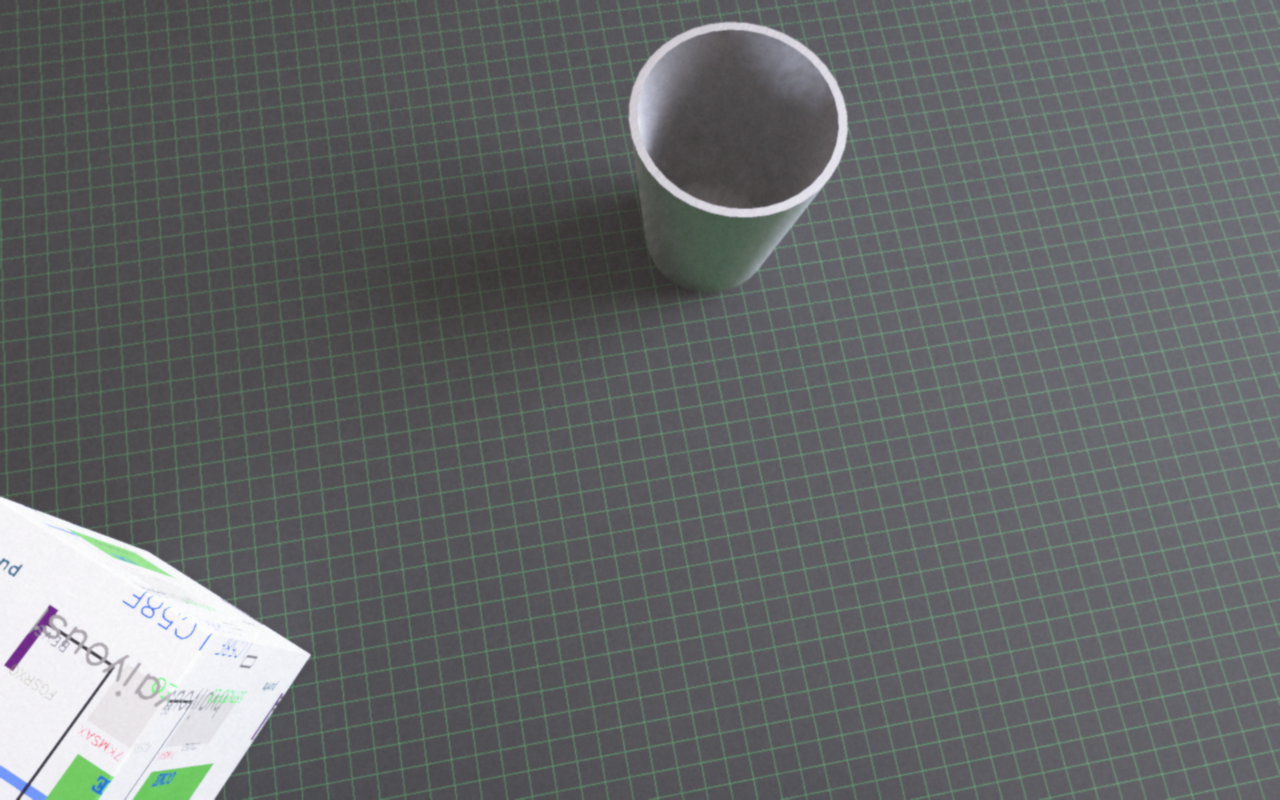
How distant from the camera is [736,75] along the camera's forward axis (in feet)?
1.339

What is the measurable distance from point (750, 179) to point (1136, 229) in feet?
0.585

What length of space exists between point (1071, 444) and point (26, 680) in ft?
1.275

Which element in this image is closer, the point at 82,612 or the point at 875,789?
the point at 82,612

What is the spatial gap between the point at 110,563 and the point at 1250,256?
1.557 ft

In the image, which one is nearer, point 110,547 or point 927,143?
point 110,547

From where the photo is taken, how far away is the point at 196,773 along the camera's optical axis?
0.357 meters

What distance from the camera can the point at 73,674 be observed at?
29.6 cm

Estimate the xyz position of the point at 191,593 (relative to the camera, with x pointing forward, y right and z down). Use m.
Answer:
(0.368, -0.154, 0.067)

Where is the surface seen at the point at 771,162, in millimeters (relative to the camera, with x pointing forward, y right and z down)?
(440, 54, -98)

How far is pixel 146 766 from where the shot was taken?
0.309 metres

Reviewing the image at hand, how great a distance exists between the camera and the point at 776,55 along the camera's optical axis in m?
0.393

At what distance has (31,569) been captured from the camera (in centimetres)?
30.3

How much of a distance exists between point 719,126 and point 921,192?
0.105 m

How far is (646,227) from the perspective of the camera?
1.432ft

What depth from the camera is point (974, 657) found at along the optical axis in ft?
1.391

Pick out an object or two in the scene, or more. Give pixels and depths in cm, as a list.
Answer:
- cup (730, 148): 44.9 cm

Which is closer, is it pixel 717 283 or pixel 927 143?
pixel 717 283
